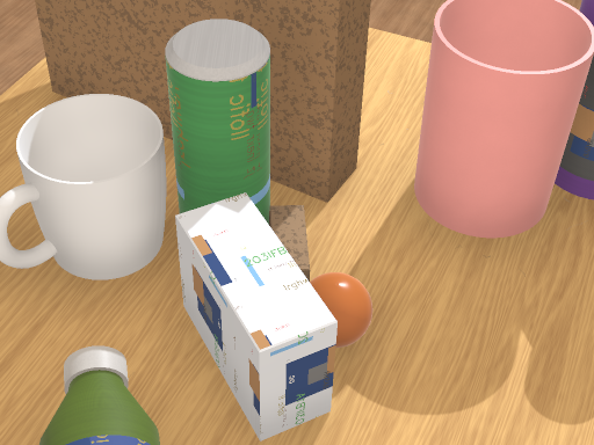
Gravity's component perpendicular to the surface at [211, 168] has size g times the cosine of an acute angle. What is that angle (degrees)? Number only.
90
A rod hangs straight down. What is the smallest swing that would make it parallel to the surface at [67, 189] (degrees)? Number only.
1
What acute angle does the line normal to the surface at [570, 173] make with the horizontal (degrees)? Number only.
1
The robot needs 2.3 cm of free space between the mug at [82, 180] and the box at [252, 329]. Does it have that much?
Yes
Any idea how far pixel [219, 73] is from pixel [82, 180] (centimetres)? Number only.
15.1
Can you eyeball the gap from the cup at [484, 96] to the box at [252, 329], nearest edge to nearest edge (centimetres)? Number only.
12.3
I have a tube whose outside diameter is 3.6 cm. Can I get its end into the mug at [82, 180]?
Yes
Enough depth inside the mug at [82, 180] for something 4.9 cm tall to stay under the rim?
Yes
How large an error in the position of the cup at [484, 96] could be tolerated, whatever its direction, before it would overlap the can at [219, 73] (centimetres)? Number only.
9.4
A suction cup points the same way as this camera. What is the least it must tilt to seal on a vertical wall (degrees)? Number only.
44
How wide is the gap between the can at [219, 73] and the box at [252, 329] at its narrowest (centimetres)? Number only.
1.7
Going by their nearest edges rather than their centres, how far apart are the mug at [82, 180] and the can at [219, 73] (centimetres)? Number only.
0.5
